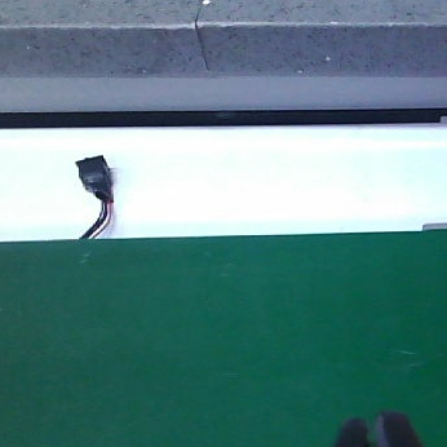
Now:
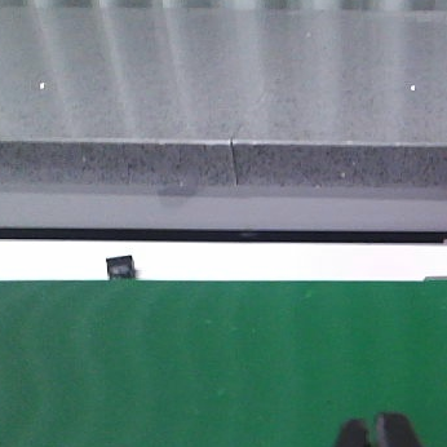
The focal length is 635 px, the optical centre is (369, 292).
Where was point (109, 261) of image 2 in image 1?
[79, 164]
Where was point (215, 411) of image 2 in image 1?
[224, 413]
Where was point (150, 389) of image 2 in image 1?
[157, 387]
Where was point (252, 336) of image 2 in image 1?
[250, 313]
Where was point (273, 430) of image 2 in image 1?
[283, 435]
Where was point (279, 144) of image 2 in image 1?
[253, 26]
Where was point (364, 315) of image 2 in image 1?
[363, 281]
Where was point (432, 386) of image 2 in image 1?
[433, 375]
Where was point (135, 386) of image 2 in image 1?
[141, 384]
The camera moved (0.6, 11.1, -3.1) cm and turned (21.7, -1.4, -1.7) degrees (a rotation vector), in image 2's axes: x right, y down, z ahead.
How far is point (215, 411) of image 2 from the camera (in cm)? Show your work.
Match in image 1: (224, 413)
Lens distortion: small
Without the rotation = (224, 413) rotated by (-21.7, 1.4, 1.7) degrees = (210, 689)
Disparity in y = 689 − 411 = 278 px
Pixels from centre = 689 − 292 = 397 px
Depth = (focal length × move down − pixels from centre × move ahead) ÷ disparity = (635 × 11.1 − 397 × (-3.1)) ÷ 278 = (7048.5 − (-1230.7)) ÷ 278 = 8279.2 ÷ 278 = 29.8 cm
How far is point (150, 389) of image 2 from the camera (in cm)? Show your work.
Match in image 1: (157, 387)
Lens distortion: small
Without the rotation = (157, 387) rotated by (-21.7, 1.4, 1.7) degrees = (139, 652)
Disparity in y = 652 − 389 = 263 px
Pixels from centre = 652 − 292 = 360 px
Depth = (focal length × move down − pixels from centre × move ahead) ÷ disparity = (635 × 11.1 − 360 × (-3.1)) ÷ 263 = (7048.5 − (-1116)) ÷ 263 = 8164.5 ÷ 263 = 31.0 cm
